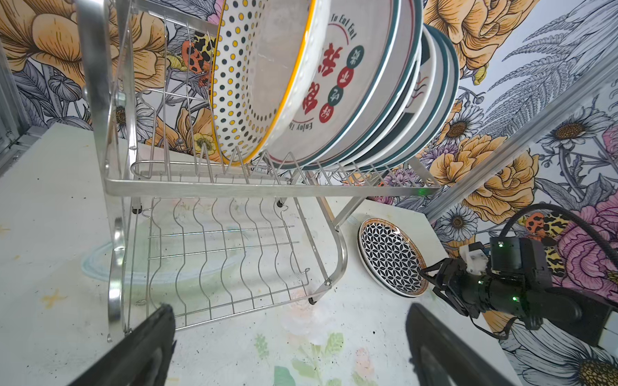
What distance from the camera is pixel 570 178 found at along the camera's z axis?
0.655 m

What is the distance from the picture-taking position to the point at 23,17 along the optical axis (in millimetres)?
336

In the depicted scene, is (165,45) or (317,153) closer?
(317,153)

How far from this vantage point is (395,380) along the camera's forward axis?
46.7 cm

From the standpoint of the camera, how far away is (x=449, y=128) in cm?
68.1

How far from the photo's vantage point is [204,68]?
1.464 ft

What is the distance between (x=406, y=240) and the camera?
27.51 inches

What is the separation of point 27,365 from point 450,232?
1056 mm

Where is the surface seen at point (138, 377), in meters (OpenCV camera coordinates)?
(-0.056, 0.056, 0.075)

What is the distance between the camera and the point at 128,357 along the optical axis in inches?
2.59

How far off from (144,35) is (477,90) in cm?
74.2

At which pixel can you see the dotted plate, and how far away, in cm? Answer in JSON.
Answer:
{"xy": [255, 75], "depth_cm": 24.4}

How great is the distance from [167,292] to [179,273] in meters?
0.033

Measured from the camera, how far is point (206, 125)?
52.9 centimetres

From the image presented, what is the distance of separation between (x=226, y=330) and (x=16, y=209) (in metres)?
0.376

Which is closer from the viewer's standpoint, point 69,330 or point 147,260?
point 69,330

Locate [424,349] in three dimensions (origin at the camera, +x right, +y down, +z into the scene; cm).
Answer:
(4.1, 5.3, 9.0)

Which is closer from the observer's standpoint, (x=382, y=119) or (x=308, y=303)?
(x=382, y=119)
